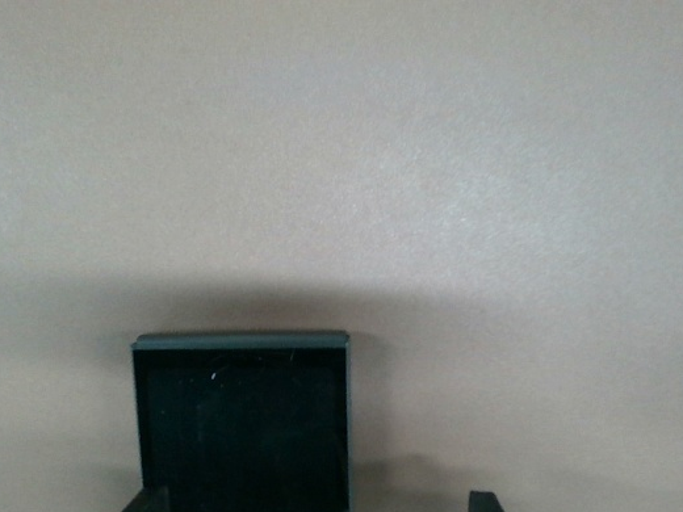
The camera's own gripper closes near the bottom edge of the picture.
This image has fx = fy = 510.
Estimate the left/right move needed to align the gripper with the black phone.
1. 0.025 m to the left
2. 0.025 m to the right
1. 0.025 m to the left
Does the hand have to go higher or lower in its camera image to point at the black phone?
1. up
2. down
1. up
